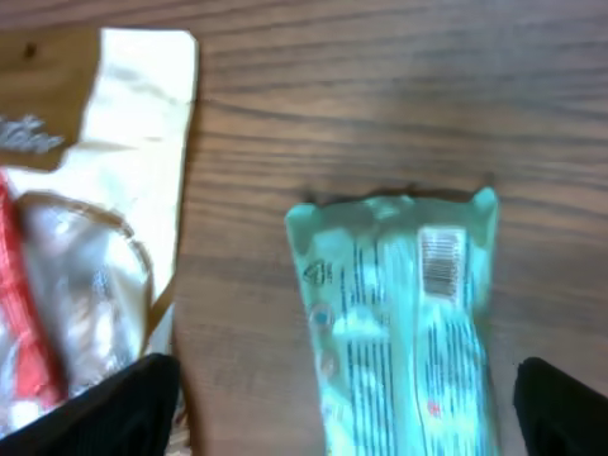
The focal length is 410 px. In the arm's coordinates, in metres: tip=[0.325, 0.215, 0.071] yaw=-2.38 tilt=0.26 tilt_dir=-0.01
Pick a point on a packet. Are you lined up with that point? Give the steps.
Packet: at (400, 323)
Spot straight below the gripper: (380, 280)
Error right in the image ≈ 0.008 m
Error up in the image ≈ -0.016 m
Image right, in the arm's axes = (cos(yaw), sin(yaw)) = (cos(-2.38), sin(-2.38)) = (-0.724, -0.690)
Image up, in the arm's axes = (-sin(yaw), cos(yaw)) = (0.690, -0.724)
Move = error right × image right + error up × image up = 0.008 × (-0.724, -0.690) + (-0.016) × (0.690, -0.724) = (-0.017, 0.006) m
New position = tip + move = (0.325, 0.215) + (-0.017, 0.006) = (0.308, 0.221) m
Length of the move = √((-0.017)² + 0.006²) = 0.018 m
Lined up (within 0.02 m)? 0.018 < 0.02, so yes
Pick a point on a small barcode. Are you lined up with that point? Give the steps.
Small barcode: at (440, 261)
Spot straight below the gripper: (380, 280)
Error right in the image ≈ 0.021 m
Error up in the image ≈ 0.009 m
Image right, in the arm's axes = (cos(yaw), sin(yaw)) = (cos(-2.38), sin(-2.38)) = (-0.724, -0.690)
Image up, in the arm's axes = (-sin(yaw), cos(yaw)) = (0.690, -0.724)
Move = error right × image right + error up × image up = 0.021 × (-0.724, -0.690) + 0.009 × (0.690, -0.724) = (-0.009, -0.021) m
New position = tip + move = (0.325, 0.215) + (-0.009, -0.021) = (0.316, 0.194) m
Length of the move = √((-0.009)² + (-0.021)²) = 0.023 m
Lined up (within 0.02 m)? 0.023 ≥ 0.02, so no
